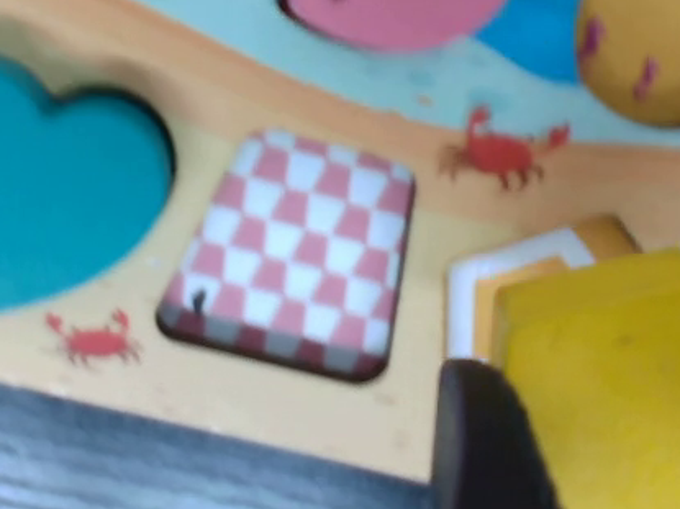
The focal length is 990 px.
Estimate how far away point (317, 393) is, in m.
0.115
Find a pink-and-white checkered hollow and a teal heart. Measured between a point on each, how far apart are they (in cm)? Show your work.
Pink-and-white checkered hollow: at (285, 279), depth ≈ 11.4 cm
Teal heart: at (28, 190), depth ≈ 10.2 cm
Gap across the image ≈ 2.9 cm
Depth gap = 11.4 − 10.2 = 1.2 cm
Straight-line distance = √(gap across the image² + depth gap²) = √(2.9² + 1.2²) = 3.1 cm
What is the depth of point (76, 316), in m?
0.111
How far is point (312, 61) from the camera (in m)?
0.104
